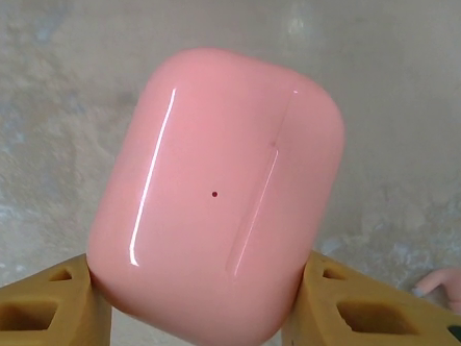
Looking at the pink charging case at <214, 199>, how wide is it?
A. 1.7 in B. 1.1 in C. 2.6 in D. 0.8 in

A

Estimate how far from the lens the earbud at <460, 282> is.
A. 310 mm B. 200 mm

B

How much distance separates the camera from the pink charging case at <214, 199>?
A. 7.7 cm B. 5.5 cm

A

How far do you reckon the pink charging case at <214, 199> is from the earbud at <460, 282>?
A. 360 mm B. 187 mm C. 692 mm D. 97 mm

B

